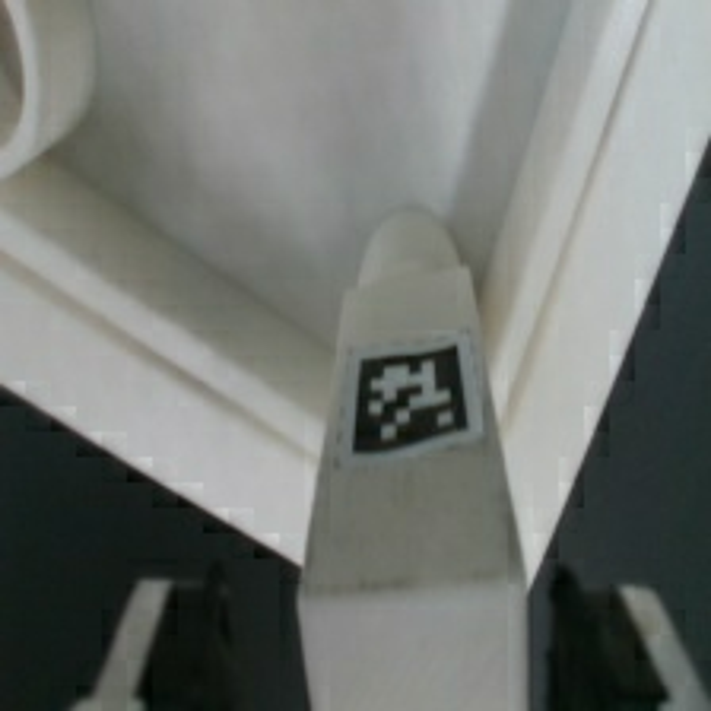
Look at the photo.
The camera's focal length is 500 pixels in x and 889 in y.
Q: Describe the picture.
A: A white block-like piece with a black-and-white marker on it sits at the corner of a white, raised-edge panel on a dark surface, with blurry gripper parts at the bottom.
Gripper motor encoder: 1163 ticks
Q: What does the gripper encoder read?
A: 1163 ticks
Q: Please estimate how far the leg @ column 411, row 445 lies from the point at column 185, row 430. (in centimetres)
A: 8.1 centimeters
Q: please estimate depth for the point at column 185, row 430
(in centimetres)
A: 14.2 centimeters
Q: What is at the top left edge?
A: It is part of a white, ring-like or hollow cylindrical piece.
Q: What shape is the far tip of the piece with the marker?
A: Rounded
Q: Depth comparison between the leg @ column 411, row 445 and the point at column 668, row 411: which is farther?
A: the point at column 668, row 411
